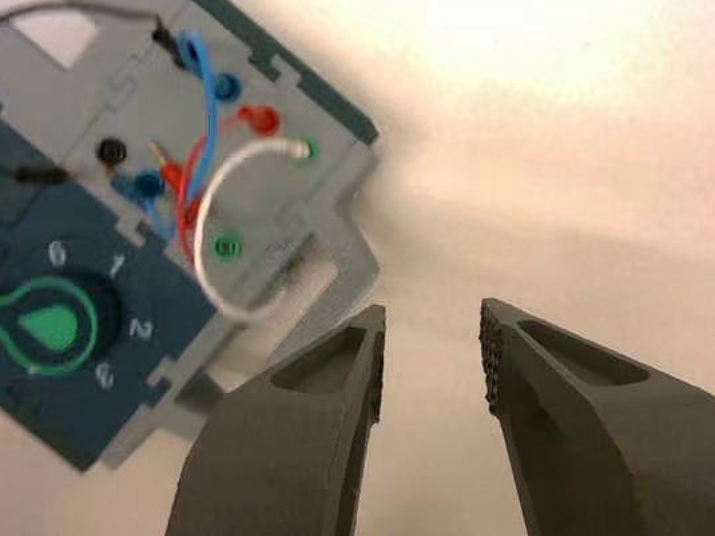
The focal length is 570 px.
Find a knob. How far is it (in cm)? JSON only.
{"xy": [52, 321], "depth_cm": 24.6}
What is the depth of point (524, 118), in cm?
34.7
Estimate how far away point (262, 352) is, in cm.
35.8
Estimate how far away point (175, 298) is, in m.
0.266
